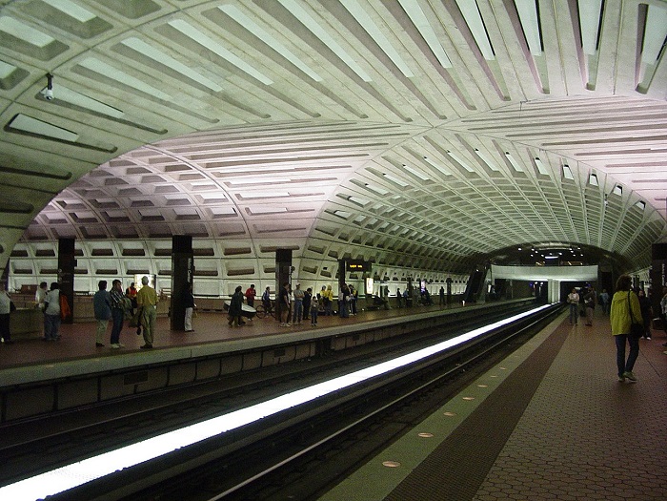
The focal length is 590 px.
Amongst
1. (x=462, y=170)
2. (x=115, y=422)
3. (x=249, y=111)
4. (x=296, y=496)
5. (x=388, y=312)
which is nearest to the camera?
(x=296, y=496)

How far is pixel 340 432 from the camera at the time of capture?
7418 millimetres

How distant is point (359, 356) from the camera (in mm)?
17703

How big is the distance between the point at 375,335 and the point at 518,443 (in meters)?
16.7

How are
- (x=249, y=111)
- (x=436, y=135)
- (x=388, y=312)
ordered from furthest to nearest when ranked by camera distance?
(x=388, y=312) > (x=436, y=135) > (x=249, y=111)

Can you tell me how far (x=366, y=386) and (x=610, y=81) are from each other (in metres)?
8.35

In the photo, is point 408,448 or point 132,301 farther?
point 132,301

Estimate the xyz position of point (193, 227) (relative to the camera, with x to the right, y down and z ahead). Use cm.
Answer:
(-730, -120, 3083)

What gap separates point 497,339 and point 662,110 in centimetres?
1159

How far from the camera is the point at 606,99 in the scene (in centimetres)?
1432

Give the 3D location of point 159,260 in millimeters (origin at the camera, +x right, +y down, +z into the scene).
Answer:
(-9635, 528, 32656)

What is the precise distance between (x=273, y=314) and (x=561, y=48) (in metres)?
18.0

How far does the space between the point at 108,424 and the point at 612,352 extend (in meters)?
11.6

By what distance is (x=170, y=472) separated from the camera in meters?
5.04

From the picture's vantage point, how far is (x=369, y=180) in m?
25.8

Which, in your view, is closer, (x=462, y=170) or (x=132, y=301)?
(x=132, y=301)

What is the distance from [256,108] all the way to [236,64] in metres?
2.66

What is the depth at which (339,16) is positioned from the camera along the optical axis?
10.9 m

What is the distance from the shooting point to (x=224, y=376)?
13.6 m

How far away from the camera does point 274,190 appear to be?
26312mm

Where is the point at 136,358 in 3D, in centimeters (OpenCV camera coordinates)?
(-358, 196, 1071)

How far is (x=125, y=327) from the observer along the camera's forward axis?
720 inches

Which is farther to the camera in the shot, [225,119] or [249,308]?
[249,308]
